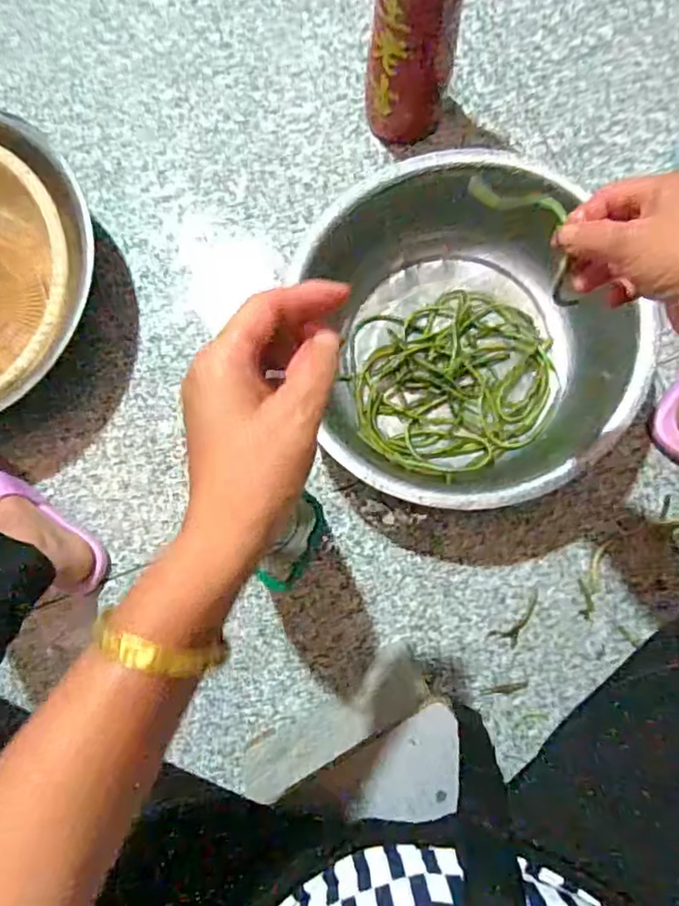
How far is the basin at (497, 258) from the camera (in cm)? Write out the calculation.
Endpoints: (342, 328), (660, 328)
True size ~ 32.7 cm
Apparent size = 660 - 342 = 318 px
Focal length ~ 620 px
Depth = focal length * true size / apparent size = 620 * 32.7 / 318 = 63.8 cm
